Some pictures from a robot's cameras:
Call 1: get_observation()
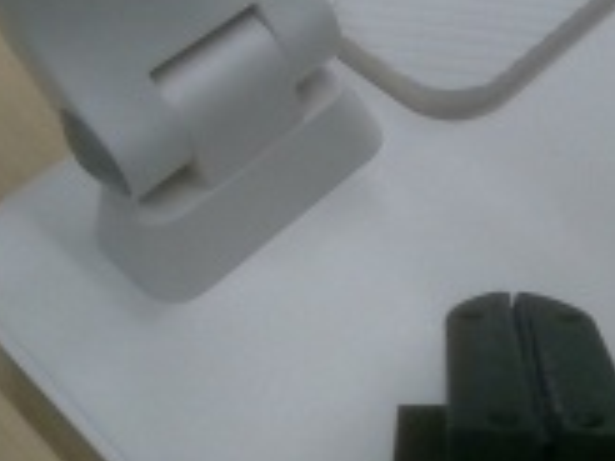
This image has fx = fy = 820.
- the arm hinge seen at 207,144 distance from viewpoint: 11.7 centimetres
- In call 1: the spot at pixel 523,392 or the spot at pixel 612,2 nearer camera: the spot at pixel 523,392
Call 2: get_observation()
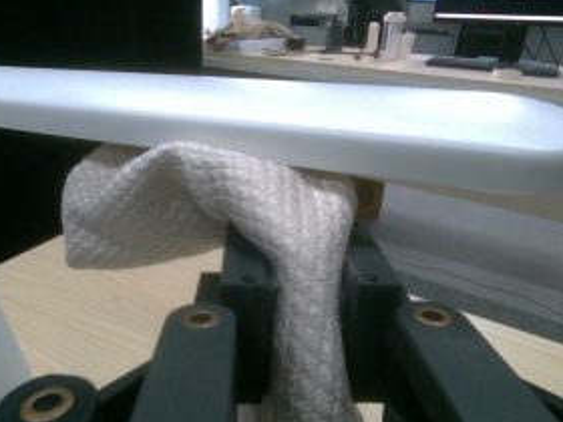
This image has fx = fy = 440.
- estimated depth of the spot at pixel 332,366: 7.6 centimetres
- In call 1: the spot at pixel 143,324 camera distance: 12.6 centimetres
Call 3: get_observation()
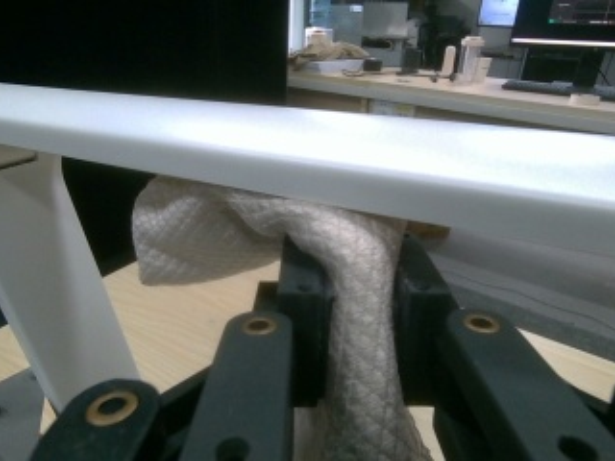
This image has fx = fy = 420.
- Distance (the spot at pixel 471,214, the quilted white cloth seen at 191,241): 6.6 centimetres
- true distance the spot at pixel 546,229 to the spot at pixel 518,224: 0.4 centimetres
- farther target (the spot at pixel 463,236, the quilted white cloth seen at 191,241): the spot at pixel 463,236
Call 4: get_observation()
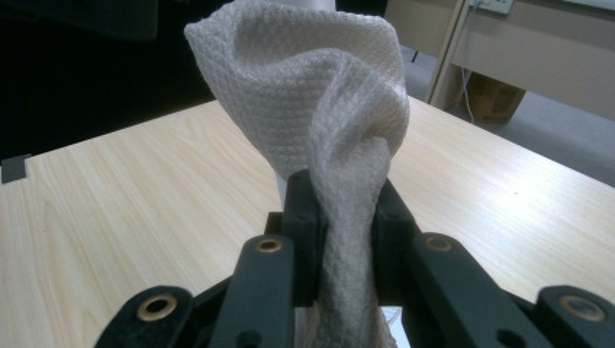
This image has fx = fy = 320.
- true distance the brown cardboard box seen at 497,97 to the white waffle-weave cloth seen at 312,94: 193.3 centimetres
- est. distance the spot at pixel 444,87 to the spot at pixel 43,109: 170.4 centimetres
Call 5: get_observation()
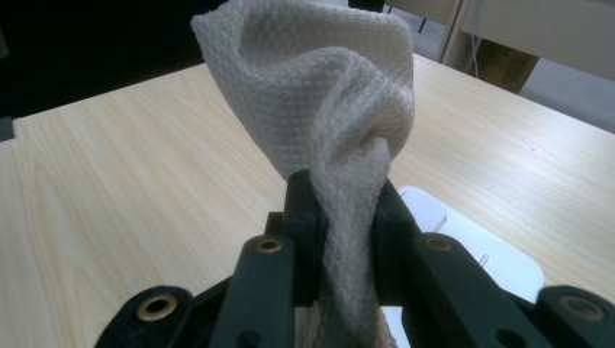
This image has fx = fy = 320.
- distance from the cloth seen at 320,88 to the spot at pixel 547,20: 163.1 centimetres
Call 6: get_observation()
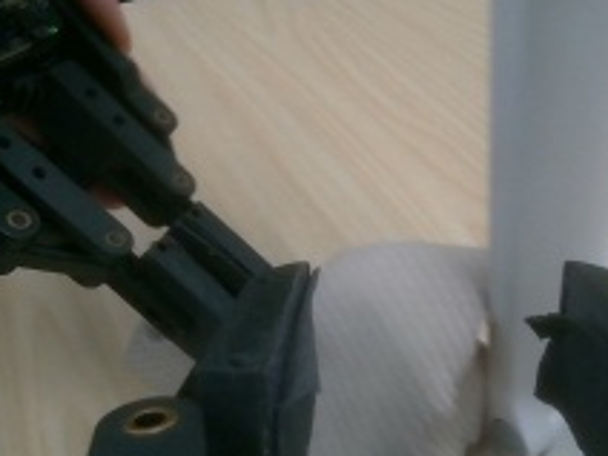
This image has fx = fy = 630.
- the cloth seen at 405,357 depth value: 14.7 centimetres
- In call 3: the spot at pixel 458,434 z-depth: 6.9 centimetres
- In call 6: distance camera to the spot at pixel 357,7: 43.5 centimetres
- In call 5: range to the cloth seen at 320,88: 9.0 centimetres
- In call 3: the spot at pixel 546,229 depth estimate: 6.5 centimetres
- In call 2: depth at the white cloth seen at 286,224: 8.1 centimetres
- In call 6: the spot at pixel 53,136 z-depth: 19.2 centimetres
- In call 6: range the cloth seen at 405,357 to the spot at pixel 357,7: 34.0 centimetres
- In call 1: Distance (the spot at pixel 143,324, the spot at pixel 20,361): 1.8 centimetres
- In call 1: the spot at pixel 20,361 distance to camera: 12.5 centimetres
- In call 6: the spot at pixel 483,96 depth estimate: 35.5 centimetres
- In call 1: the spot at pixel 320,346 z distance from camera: 12.0 centimetres
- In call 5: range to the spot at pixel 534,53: 135.5 centimetres
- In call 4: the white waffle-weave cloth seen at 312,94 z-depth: 9.1 centimetres
